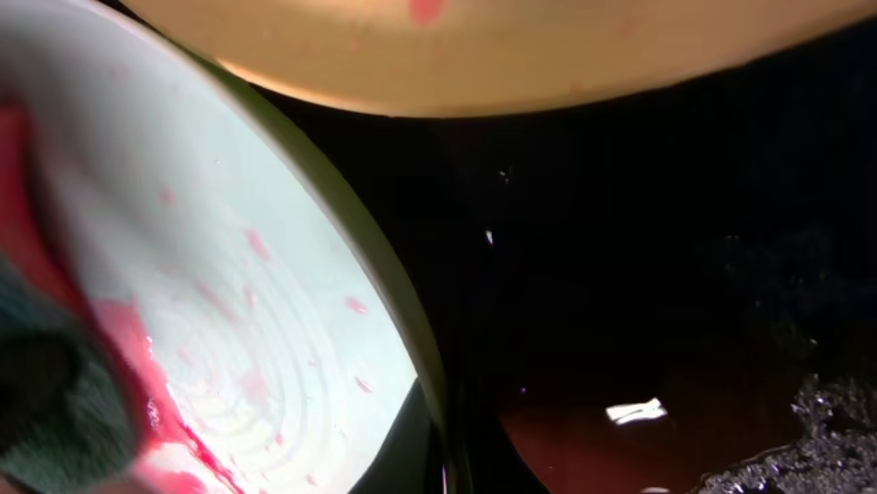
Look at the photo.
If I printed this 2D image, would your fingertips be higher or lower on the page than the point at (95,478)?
Higher.
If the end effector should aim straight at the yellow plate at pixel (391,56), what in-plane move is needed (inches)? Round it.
Left by 0 inches, up by 3 inches.
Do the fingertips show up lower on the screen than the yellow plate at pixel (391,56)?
Yes.
